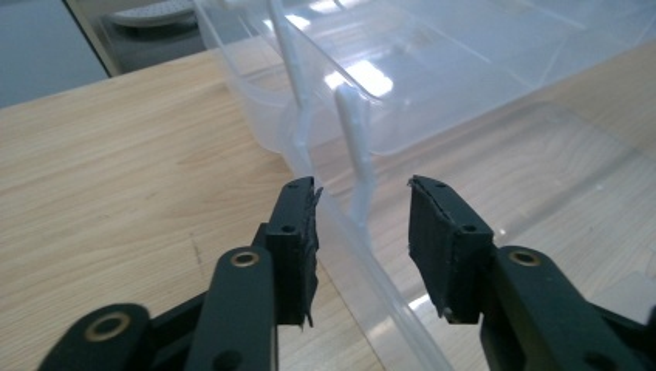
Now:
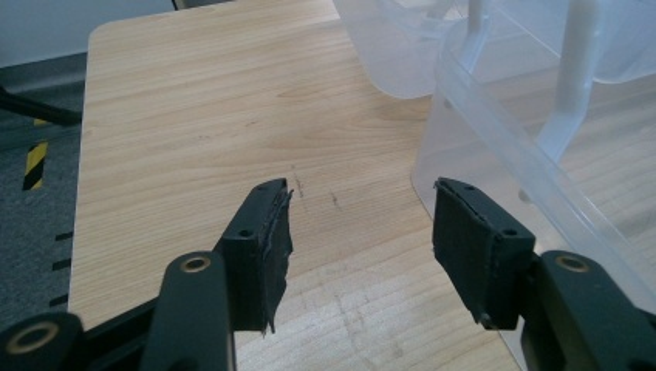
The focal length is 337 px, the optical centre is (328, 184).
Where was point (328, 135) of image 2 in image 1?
[226, 196]
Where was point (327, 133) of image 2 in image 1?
[224, 195]
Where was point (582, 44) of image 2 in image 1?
[351, 129]
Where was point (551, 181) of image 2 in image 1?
[355, 242]
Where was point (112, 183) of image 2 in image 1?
[2, 281]
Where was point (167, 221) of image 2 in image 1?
[63, 312]
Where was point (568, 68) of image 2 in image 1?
[351, 146]
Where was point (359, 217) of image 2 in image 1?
hidden
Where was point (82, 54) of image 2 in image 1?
hidden
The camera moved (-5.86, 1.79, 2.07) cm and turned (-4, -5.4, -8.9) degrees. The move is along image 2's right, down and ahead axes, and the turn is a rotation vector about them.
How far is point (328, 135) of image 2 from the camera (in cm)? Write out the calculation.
Match in image 1: (226, 196)
Lens distortion: small
With the camera's turn undone = (226, 196) rotated by (4, 5.4, 8.9) degrees = (261, 159)
Shift in x = 261 - 328 = -67 px
Pixels from centre = 261 - 328 = -67 px
Depth = (focal length * move right - pixels from centre * move ahead) / shift = (337 * (-5.86) - (-67) * 2.07) / (-67) = (-1974.82 - (-138.69)) / (-67) = -1836.13 / (-67) = 27.4 cm
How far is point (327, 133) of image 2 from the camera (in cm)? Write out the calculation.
Match in image 1: (224, 195)
Lens distortion: small
With the camera's turn undone = (224, 195) rotated by (4, 5.4, 8.9) degrees = (259, 158)
Shift in x = 259 - 327 = -68 px
Pixels from centre = 259 - 328 = -69 px
Depth = (focal length * move right - pixels from centre * move ahead) / shift = (337 * (-5.86) - (-69) * 2.07) / (-68) = (-1974.82 - (-142.83)) / (-68) = -1831.99 / (-68) = 26.9 cm
